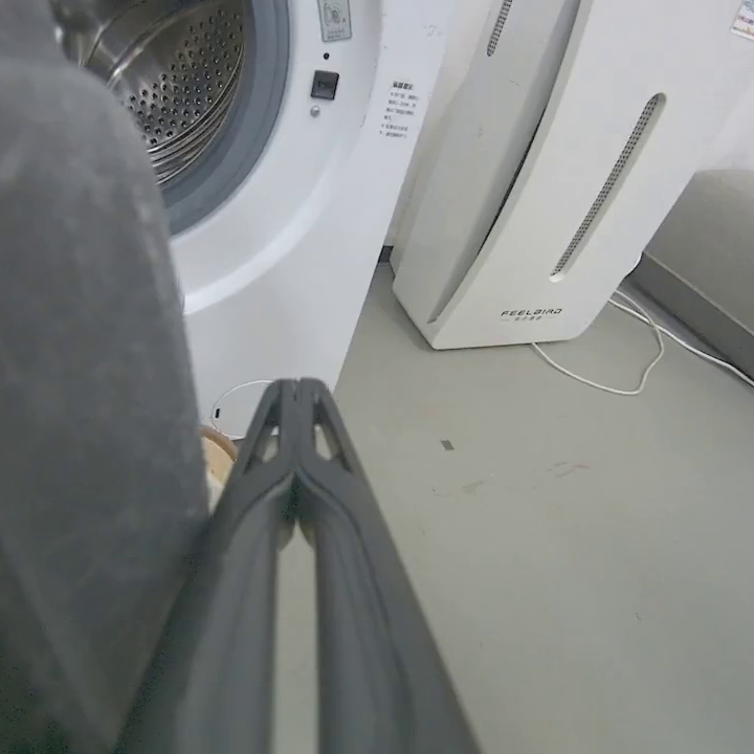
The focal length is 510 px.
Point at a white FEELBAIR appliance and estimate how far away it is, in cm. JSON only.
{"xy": [602, 87], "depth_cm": 67.1}
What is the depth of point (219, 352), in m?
0.588
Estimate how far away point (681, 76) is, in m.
0.692
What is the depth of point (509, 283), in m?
0.904
